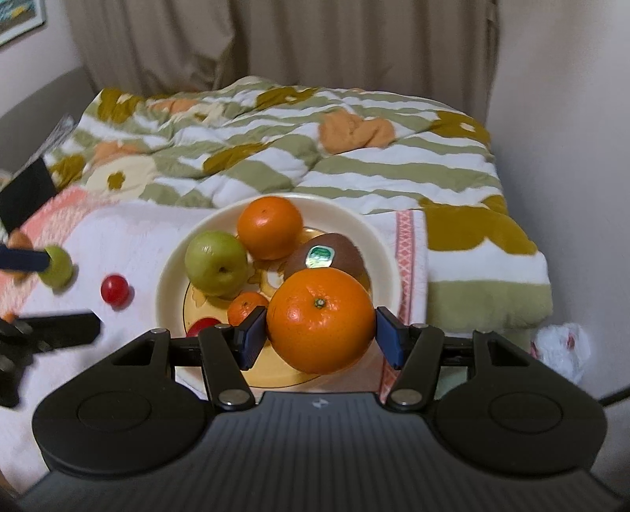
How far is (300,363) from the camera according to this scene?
11.9 cm

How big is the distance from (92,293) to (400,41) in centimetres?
132.9

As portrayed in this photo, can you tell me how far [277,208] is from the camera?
0.249 m

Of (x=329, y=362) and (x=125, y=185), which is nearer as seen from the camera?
(x=329, y=362)

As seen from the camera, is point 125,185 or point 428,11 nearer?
point 125,185

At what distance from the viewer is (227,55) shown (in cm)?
107.0

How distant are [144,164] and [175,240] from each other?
24.01 inches

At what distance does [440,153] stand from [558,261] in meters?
0.424

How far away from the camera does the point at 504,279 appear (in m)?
0.348

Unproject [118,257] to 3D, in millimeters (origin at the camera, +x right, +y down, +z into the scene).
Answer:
(-238, 18, 290)

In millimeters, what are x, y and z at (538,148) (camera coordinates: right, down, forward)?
(630, -270, 642)

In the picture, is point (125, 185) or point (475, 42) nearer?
point (125, 185)

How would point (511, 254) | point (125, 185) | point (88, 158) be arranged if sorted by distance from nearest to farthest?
point (511, 254)
point (125, 185)
point (88, 158)

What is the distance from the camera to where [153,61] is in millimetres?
1094

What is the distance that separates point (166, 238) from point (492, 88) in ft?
4.036

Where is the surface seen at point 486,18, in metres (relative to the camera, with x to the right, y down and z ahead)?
(0.639, -0.853, 0.731)

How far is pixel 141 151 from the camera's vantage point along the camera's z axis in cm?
84.8

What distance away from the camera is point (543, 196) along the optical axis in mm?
628

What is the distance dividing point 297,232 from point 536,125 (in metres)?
0.828

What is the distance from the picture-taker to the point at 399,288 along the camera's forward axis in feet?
0.688

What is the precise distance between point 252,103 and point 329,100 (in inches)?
11.51

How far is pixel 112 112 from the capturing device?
2.967 ft

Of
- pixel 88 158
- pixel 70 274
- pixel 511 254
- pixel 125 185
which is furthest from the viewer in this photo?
pixel 88 158
